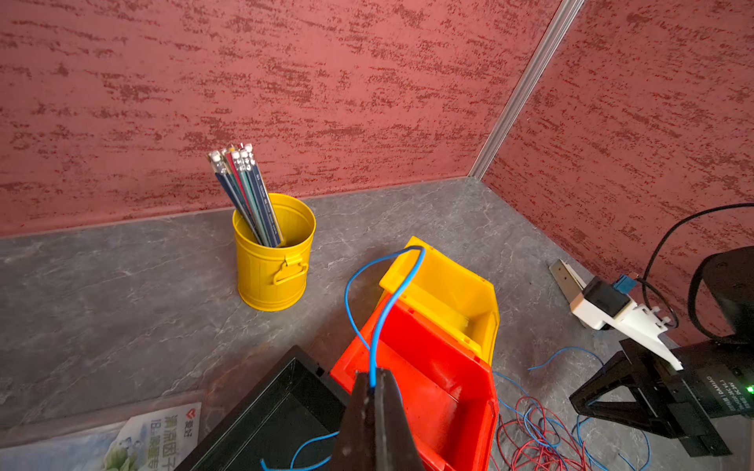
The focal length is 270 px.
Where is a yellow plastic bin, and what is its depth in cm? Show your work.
Position in the image: (273, 270)
Opposite edges: (237, 255), (310, 249)
Size in the image = sqrt((310 - 237)^2 + (255 - 249)^2) = 73 px
Physical size ≈ 8.2 cm
Depth = focal length * physical size / size in the image = 270 * 8.2 / 73 = 30.3 cm
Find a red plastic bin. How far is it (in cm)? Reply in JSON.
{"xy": [443, 378], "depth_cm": 33.6}
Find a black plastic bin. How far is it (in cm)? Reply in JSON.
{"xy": [291, 409], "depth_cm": 28.1}
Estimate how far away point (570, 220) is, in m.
0.720
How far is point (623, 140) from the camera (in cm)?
60.9
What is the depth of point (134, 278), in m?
0.335
